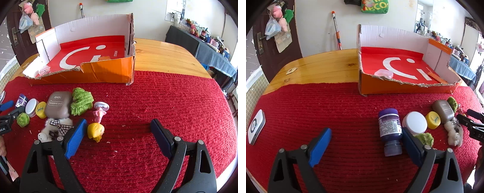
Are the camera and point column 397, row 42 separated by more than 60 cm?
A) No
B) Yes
A
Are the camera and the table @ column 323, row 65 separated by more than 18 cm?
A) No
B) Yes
B
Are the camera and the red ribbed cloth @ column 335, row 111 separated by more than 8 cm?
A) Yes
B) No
A
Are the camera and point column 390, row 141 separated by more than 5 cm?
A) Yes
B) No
A
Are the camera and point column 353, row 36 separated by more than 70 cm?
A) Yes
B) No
A
